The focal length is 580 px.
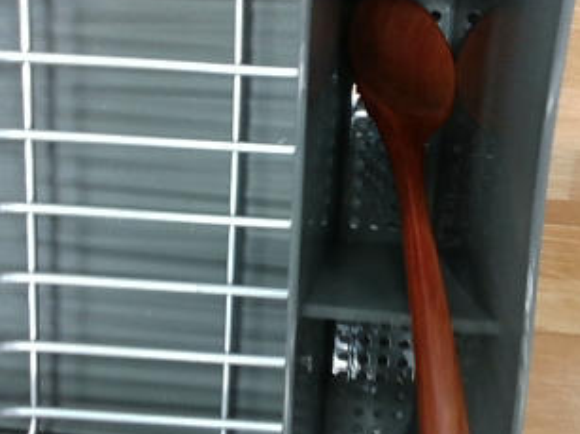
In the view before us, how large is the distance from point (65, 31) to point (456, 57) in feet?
0.521

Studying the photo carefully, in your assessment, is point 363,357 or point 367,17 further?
point 363,357

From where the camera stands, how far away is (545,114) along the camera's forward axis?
4.76 inches

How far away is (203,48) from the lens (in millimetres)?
239

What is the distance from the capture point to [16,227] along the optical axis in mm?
263

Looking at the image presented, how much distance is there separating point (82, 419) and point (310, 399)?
0.465ft

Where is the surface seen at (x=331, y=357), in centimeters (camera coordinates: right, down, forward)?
(1.7, 5.9, 24.0)

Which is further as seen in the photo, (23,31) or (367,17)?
(23,31)

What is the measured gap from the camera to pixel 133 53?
0.243m

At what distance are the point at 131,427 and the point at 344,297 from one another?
0.539 feet

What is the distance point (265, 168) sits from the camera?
0.245 meters

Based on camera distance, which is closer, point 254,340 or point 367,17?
point 367,17

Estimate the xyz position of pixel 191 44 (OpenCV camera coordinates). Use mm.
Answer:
(-40, -71, 240)

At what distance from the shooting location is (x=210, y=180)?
0.250 meters

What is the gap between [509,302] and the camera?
136 mm

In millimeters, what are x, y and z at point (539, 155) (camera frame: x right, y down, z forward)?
(53, -13, 122)

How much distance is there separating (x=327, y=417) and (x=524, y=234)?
0.480 feet

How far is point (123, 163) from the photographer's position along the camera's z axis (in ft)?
0.828

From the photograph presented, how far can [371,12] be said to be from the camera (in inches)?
7.92

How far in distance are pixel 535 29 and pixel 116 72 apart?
17.2 centimetres

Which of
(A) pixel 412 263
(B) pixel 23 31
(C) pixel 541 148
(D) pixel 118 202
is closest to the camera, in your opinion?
(C) pixel 541 148

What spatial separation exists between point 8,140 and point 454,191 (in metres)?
0.190

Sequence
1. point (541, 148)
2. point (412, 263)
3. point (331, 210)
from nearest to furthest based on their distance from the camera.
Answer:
point (541, 148) → point (412, 263) → point (331, 210)
